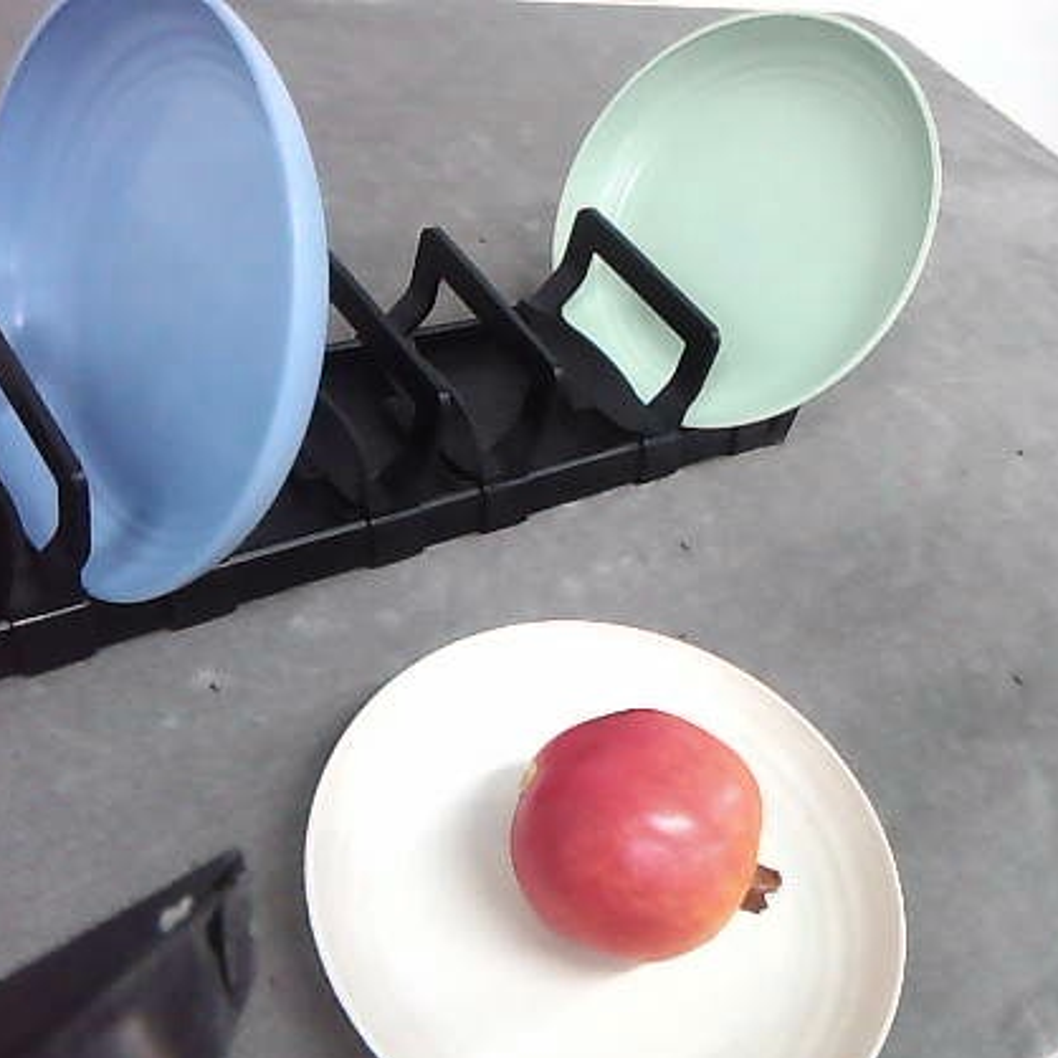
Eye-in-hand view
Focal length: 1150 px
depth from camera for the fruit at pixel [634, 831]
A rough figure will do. around 34 cm
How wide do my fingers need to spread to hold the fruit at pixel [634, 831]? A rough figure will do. around 8 cm
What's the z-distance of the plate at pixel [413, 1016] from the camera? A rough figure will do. around 35 cm
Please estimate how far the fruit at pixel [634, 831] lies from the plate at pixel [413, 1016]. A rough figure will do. around 9 cm
